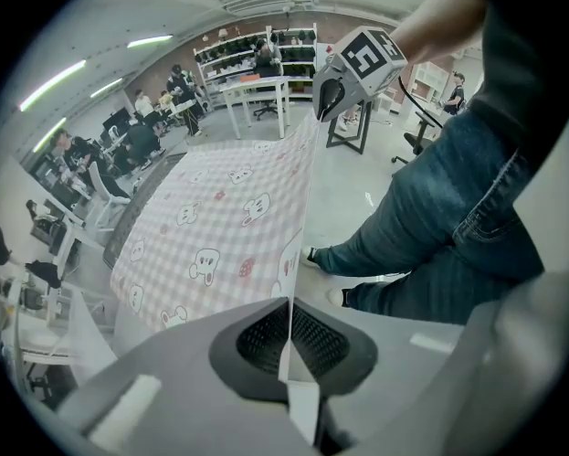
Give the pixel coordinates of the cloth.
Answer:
[220, 223]

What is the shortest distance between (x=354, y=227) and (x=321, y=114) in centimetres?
96.6

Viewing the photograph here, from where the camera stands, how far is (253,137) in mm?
1861

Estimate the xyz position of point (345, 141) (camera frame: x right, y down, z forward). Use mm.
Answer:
(819, -1173, 1596)

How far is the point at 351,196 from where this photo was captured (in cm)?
118.9

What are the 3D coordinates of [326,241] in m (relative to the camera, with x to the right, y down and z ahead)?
(0.312, 0.102, 0.995)

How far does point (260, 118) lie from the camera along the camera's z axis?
90.20 inches

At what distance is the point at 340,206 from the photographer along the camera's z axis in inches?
45.03

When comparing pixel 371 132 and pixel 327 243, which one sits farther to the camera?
pixel 371 132

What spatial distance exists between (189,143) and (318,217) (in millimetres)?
2737

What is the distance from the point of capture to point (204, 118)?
289.7cm

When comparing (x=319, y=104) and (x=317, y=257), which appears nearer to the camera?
(x=319, y=104)

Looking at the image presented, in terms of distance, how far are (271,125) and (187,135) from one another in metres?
1.946

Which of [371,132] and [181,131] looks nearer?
[371,132]

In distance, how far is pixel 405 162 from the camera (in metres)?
1.286

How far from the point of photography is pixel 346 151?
5.078 ft

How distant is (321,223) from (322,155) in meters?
0.956

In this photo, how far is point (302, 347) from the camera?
8.7 centimetres
